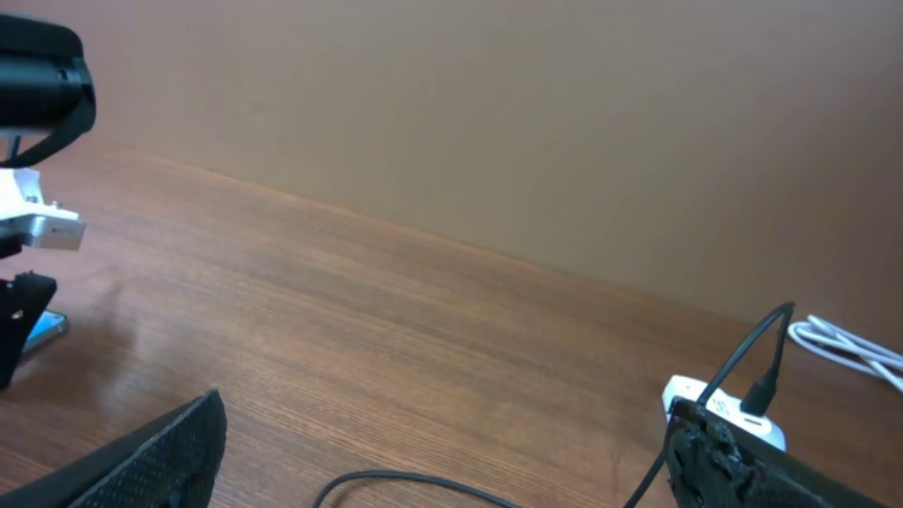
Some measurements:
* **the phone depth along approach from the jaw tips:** 21.8 cm.
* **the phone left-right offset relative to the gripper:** 29.6 cm left.
